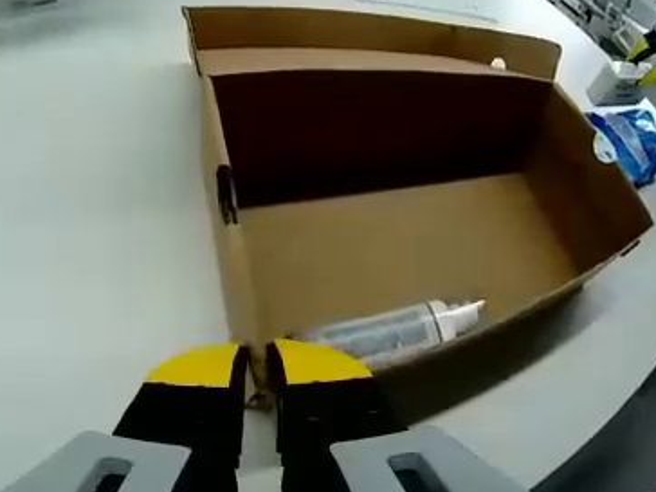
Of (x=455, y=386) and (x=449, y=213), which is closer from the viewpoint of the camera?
(x=455, y=386)

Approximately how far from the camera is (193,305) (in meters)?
0.209

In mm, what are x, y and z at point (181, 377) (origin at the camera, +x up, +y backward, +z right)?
(-34, -87, -35)

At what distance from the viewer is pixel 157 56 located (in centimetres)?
30.7

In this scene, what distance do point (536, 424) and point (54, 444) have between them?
29.5 centimetres

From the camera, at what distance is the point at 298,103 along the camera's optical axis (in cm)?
20.9

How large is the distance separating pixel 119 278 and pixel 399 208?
19.5 cm

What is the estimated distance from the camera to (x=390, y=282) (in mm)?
244

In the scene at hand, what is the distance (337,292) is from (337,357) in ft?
0.415

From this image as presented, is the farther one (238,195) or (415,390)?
(238,195)

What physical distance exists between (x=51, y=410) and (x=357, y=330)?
0.566ft

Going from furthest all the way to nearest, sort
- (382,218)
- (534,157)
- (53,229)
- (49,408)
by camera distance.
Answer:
(534,157)
(382,218)
(53,229)
(49,408)

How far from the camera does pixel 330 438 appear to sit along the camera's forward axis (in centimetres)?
7.2

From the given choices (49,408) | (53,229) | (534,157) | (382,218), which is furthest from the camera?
(534,157)

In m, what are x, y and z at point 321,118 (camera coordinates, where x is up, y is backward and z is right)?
(0.077, -0.224, -0.003)

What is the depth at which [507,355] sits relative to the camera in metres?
0.239

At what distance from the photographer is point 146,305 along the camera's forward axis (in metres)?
0.200

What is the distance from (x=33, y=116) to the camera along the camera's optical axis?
0.239 meters

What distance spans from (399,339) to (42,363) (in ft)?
0.647

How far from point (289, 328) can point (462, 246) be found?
0.142 m

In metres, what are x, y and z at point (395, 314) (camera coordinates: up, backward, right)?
(-0.038, -0.204, 0.037)

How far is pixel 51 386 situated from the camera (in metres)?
0.161
